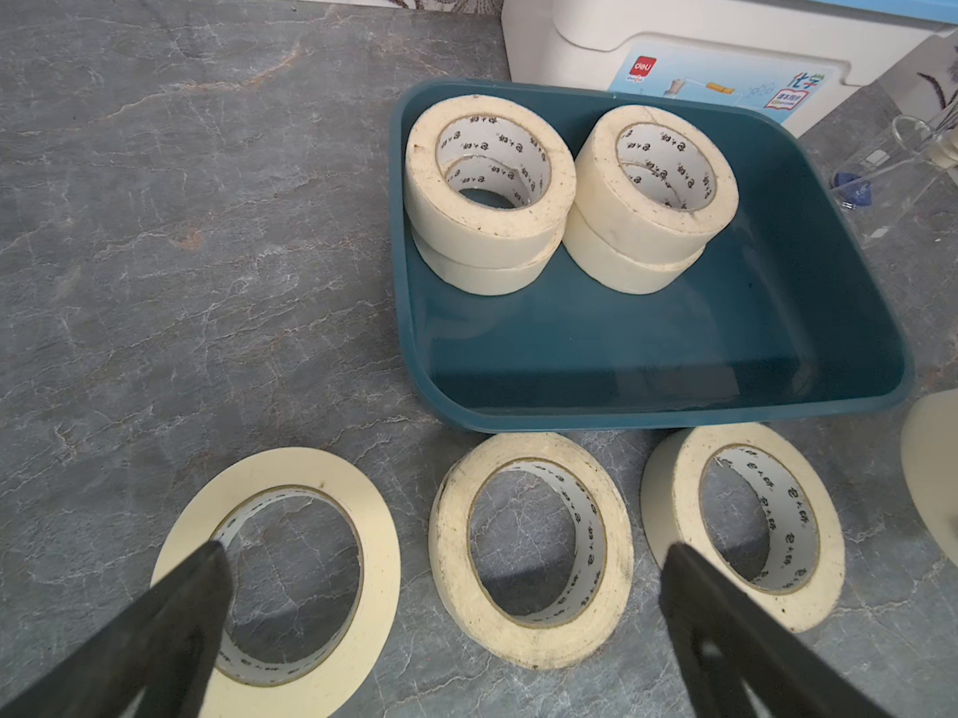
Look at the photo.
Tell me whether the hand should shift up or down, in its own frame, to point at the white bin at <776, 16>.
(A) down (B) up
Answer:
B
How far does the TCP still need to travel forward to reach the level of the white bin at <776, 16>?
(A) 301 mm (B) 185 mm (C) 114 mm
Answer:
A
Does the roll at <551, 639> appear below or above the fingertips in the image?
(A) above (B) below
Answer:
B
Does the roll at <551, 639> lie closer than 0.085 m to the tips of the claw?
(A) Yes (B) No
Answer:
B
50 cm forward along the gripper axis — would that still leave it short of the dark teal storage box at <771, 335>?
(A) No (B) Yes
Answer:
A
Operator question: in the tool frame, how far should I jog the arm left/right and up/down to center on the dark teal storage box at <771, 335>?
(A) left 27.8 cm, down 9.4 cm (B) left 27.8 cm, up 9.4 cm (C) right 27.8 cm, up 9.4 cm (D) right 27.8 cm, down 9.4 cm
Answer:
D
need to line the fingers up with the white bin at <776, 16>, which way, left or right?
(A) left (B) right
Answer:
B
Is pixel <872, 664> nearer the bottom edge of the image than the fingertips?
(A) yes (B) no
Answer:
A
